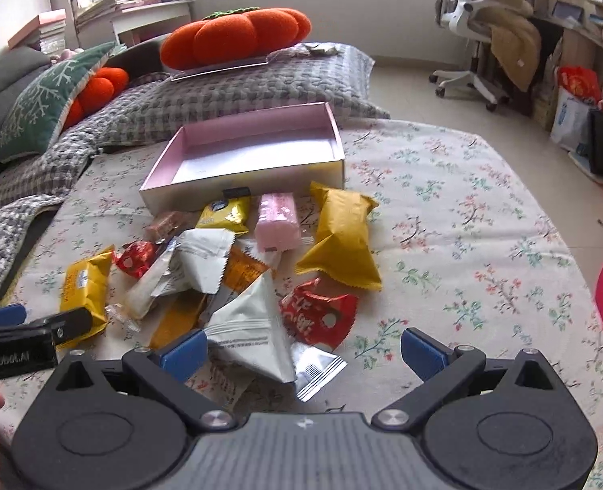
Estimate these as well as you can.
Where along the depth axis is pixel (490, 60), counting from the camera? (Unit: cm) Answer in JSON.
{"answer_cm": 135.2}
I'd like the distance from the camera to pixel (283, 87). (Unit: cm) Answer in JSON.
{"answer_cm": 48.8}
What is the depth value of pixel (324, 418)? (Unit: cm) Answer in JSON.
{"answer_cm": 5.5}
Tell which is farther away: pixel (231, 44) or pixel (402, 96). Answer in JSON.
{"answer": "pixel (402, 96)"}
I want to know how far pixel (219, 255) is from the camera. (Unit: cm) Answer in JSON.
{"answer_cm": 24.5}
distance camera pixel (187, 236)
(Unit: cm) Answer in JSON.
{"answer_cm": 24.2}
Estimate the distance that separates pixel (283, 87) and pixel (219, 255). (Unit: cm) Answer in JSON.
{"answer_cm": 38.2}
